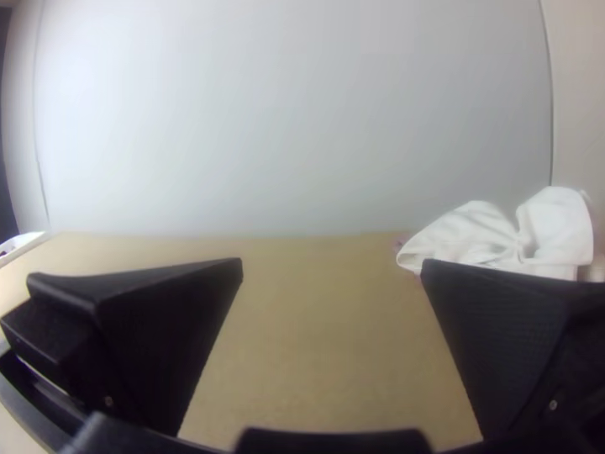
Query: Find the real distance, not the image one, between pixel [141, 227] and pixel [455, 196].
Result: 0.90m.
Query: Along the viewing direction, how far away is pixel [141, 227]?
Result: 0.81m.
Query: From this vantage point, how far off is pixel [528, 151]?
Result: 0.55m.
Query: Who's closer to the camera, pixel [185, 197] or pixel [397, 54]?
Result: Pixel [397, 54].
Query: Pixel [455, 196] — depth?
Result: 0.63m.
